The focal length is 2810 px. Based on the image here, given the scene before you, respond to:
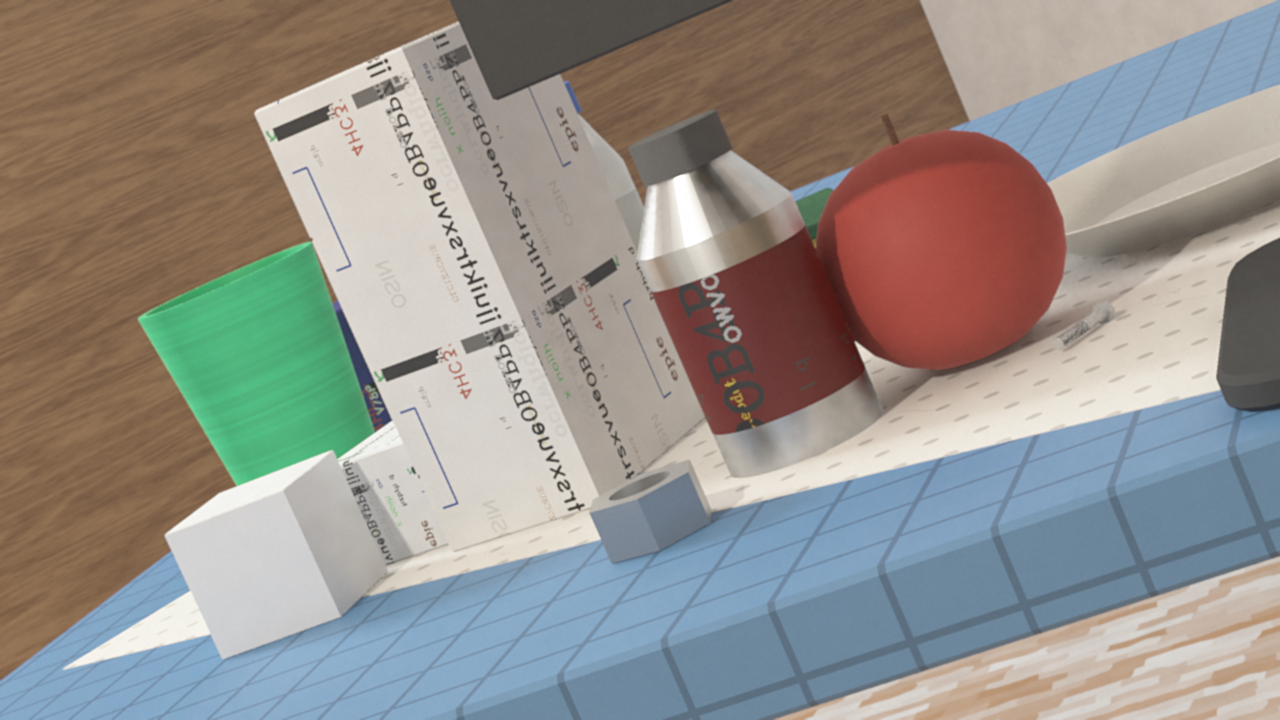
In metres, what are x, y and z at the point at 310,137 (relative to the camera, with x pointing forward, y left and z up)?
(0.933, 0.109, 0.074)

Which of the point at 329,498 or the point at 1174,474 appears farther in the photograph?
the point at 329,498

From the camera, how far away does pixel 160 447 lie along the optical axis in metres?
4.096

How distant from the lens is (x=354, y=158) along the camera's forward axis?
0.928m

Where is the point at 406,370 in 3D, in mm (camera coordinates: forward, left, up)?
(946, 79, -4)

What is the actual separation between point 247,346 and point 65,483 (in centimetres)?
299.2

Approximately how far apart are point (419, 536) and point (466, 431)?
0.188 ft

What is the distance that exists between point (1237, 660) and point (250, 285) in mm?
1808

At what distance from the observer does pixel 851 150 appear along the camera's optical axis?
16.757 feet

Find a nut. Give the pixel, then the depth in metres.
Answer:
[650,512], 0.825 metres

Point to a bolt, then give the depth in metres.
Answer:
(1086, 324), 0.865 metres

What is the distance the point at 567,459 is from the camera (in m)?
0.931

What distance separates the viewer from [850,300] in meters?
0.882

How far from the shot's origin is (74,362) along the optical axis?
4029mm

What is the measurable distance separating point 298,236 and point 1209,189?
3.466 metres

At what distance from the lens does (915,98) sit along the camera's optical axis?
5.238 m

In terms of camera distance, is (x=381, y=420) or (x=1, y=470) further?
(x=1, y=470)

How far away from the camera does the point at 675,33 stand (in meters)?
4.878

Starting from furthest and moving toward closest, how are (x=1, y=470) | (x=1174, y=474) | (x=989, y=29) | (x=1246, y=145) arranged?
(x=989, y=29) > (x=1, y=470) > (x=1246, y=145) > (x=1174, y=474)
